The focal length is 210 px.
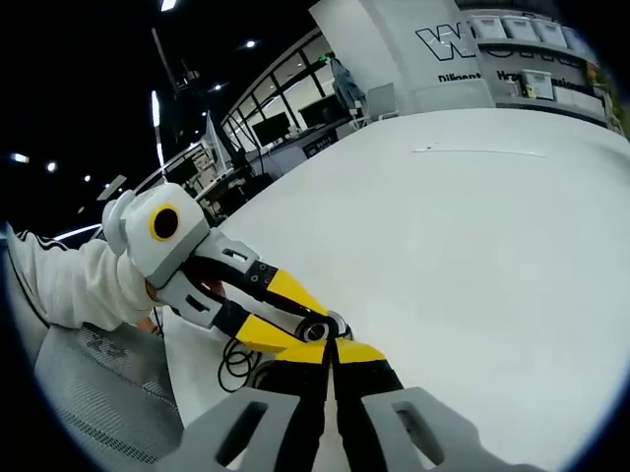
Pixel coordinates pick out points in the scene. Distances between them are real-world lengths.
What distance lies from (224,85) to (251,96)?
0.85 metres

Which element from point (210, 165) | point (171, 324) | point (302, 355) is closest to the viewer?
point (302, 355)

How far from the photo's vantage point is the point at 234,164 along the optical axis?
0.72 m

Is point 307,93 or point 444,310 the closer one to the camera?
point 444,310

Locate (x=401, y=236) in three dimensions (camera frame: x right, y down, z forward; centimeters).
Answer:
(7.8, -0.6, 20.5)

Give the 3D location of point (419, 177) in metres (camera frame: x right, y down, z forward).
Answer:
(0.145, -0.099, 0.287)

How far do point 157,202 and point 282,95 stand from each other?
15.278 feet

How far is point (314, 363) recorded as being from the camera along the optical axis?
82 millimetres

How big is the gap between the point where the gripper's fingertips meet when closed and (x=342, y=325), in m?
0.01

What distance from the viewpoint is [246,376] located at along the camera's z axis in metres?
0.14

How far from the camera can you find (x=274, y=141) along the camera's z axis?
248.9 centimetres

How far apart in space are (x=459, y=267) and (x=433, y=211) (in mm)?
88

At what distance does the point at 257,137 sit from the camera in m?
2.37

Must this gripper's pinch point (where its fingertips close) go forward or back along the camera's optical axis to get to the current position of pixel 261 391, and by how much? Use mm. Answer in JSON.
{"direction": "back", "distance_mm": 68}

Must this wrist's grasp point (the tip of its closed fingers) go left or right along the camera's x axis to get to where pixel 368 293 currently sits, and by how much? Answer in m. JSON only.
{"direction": "right", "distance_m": 0.032}

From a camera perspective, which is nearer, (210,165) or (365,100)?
(365,100)

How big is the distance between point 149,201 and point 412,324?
0.19 meters

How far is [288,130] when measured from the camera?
8.210ft

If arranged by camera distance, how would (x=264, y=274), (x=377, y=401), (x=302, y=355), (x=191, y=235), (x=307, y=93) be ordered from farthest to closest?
1. (x=307, y=93)
2. (x=264, y=274)
3. (x=191, y=235)
4. (x=302, y=355)
5. (x=377, y=401)

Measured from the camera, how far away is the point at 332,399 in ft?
0.35

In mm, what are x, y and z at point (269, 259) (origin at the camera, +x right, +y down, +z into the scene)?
(-78, 23, 283)

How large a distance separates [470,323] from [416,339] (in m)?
0.04

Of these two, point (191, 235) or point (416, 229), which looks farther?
point (416, 229)

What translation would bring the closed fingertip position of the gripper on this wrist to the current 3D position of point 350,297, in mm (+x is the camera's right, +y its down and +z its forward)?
(18, -15, 48)

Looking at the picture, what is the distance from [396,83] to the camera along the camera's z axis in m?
1.70

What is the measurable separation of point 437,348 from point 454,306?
1.34 inches

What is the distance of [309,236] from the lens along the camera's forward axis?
11.18 inches
